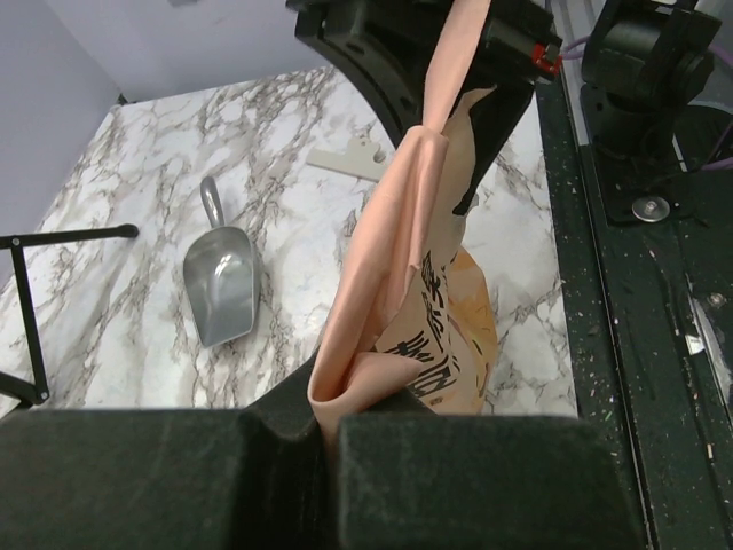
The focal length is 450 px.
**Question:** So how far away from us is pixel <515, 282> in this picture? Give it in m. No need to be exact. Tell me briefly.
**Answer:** Pixel <515, 282> appears at a camera distance of 0.41 metres.

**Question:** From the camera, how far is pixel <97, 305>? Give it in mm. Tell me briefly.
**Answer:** The z-distance from the camera to pixel <97, 305> is 534 millimetres.

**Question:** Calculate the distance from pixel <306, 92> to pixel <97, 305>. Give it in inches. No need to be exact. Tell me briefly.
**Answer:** The 3D distance between pixel <306, 92> and pixel <97, 305> comes to 16 inches.

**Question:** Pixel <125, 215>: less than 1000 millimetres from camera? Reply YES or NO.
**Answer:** YES

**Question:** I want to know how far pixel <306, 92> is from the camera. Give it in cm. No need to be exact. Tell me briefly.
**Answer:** Relative to the camera, pixel <306, 92> sits at a depth of 66 centimetres.

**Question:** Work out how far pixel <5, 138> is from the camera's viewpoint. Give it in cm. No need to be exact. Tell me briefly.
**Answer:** Looking through the camera, pixel <5, 138> is about 63 centimetres away.

